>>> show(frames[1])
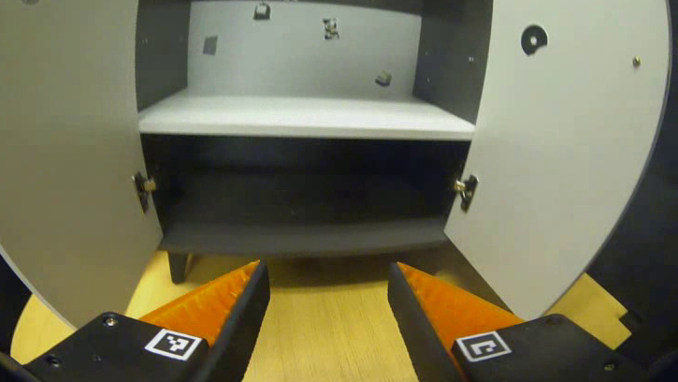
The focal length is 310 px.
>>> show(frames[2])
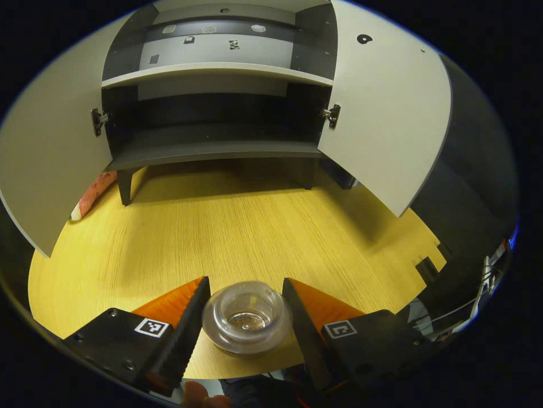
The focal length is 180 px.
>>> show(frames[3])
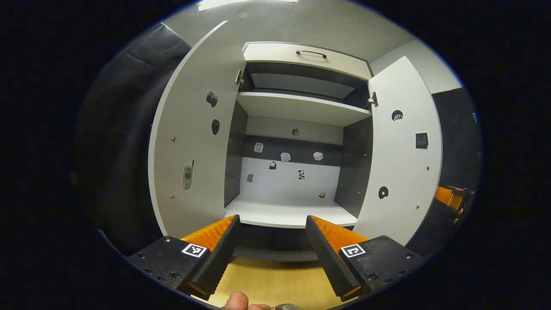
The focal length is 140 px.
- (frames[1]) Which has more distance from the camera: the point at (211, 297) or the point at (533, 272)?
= point at (533, 272)
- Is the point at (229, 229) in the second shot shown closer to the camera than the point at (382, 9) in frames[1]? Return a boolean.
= True
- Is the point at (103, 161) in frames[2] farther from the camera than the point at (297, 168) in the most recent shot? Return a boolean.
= False
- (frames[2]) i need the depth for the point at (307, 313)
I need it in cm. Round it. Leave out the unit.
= 9
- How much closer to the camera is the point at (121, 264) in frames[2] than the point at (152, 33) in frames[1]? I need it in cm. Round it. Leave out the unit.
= 11
